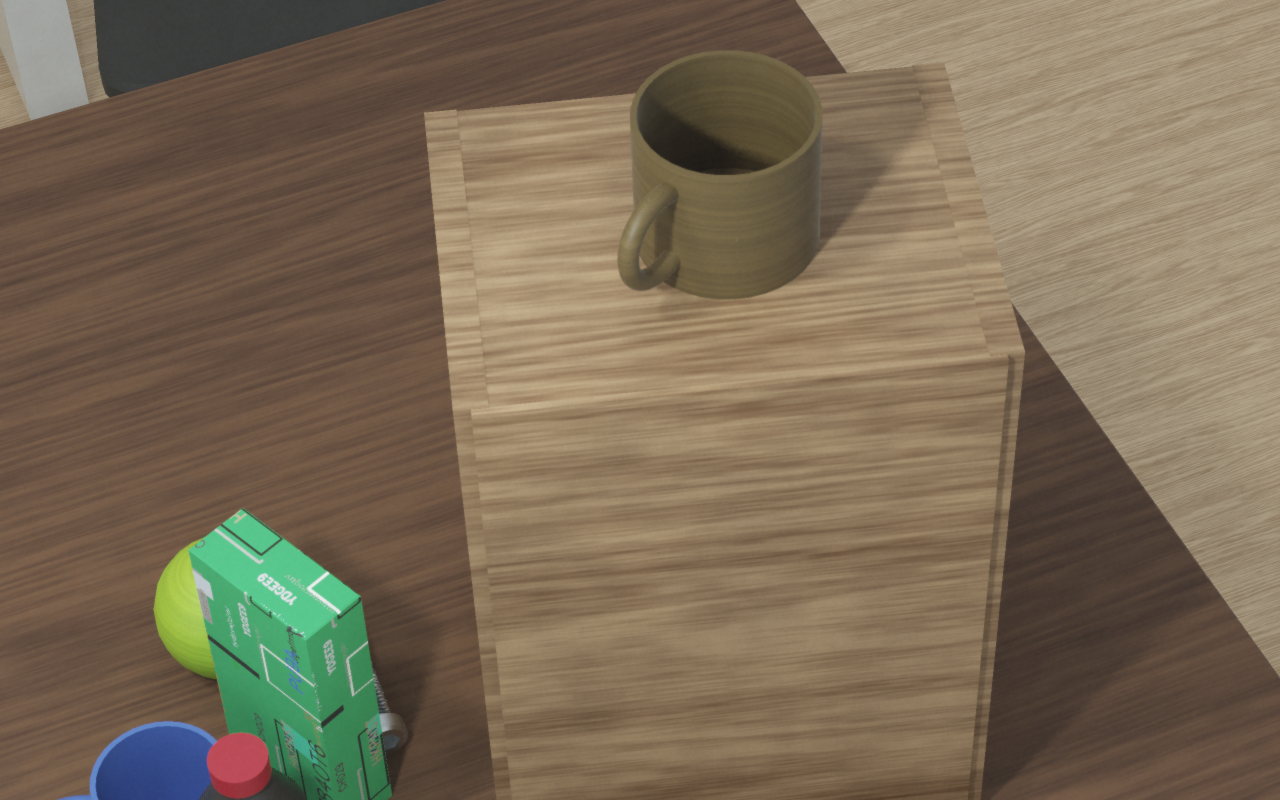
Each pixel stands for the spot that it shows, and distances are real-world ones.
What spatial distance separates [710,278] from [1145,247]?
166.6 cm

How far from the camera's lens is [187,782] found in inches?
62.73

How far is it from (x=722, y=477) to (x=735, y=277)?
0.309 ft

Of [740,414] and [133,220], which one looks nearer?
[740,414]

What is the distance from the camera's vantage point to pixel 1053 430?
1789 millimetres

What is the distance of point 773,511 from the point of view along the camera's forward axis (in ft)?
4.57

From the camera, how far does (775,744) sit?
1.53 metres

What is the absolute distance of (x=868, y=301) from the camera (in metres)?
1.36

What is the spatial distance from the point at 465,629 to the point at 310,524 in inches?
4.94

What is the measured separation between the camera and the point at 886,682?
4.930 ft

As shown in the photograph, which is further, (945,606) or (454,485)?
(454,485)

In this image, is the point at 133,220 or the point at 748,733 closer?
the point at 748,733

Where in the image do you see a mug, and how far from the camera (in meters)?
(723, 213), 1.323 meters

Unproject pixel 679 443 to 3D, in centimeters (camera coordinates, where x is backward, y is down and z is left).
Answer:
(-134.9, 2.0, -1.8)

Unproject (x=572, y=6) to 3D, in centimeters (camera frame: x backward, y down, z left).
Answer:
(-206.9, -27.6, 4.7)

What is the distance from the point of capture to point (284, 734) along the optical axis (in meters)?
1.57

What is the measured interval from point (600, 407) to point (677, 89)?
0.16m

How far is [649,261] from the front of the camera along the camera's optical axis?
1373mm
